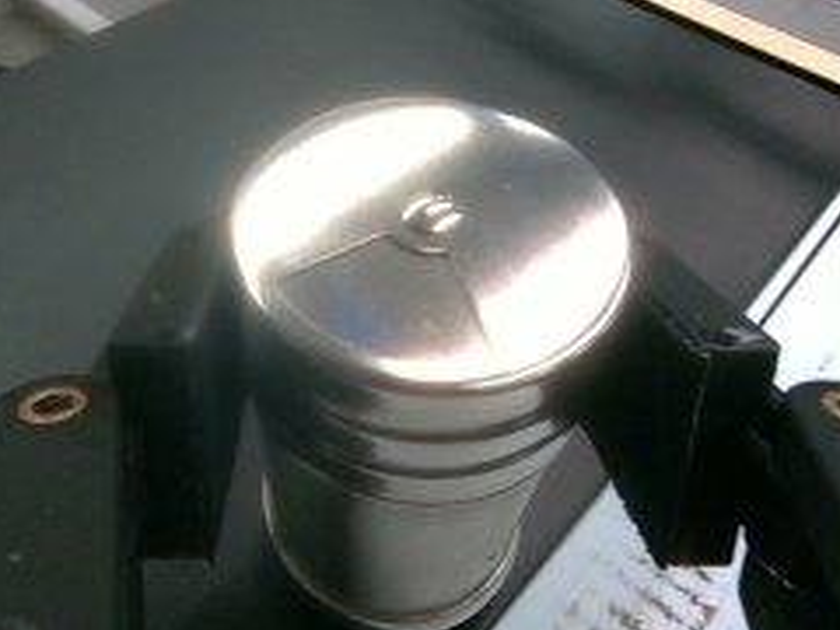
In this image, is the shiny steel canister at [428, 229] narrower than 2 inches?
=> yes
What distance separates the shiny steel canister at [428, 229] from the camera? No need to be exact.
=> 6 centimeters
